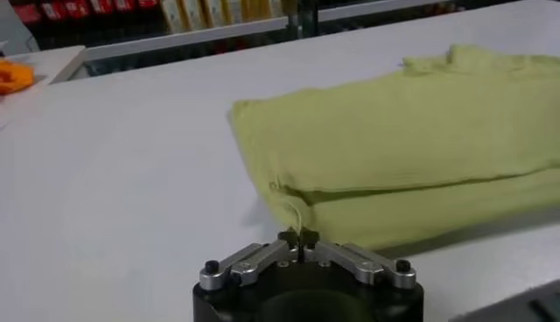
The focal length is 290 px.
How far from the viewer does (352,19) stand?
128.5 centimetres

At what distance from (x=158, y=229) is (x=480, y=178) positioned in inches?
12.44

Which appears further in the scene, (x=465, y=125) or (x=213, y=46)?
(x=213, y=46)

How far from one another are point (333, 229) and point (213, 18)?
100.4cm

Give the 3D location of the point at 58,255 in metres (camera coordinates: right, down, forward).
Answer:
(-0.201, 0.082, 0.258)

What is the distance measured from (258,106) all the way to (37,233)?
29.2cm

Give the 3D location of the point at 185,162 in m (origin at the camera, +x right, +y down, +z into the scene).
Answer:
(-0.114, -0.004, 0.346)

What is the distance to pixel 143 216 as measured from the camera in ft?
0.939

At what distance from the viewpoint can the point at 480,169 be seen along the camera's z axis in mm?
288

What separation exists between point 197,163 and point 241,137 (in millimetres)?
65

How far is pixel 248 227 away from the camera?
266 mm

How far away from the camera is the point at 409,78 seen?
44.3cm

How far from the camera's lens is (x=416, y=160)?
11.97 inches

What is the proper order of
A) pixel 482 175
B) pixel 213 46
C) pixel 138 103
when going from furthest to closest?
pixel 213 46 → pixel 138 103 → pixel 482 175

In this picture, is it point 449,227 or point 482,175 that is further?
point 482,175

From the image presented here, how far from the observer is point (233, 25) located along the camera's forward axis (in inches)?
40.81

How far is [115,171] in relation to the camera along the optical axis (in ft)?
1.125

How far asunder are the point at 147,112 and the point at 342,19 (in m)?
1.112

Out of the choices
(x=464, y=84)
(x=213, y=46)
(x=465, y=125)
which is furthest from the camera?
(x=213, y=46)

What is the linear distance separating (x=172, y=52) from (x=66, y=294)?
45.83 inches

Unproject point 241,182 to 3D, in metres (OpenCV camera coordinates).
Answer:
(-0.042, 0.018, 0.312)

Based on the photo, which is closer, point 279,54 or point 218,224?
point 218,224

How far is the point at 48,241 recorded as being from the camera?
272mm
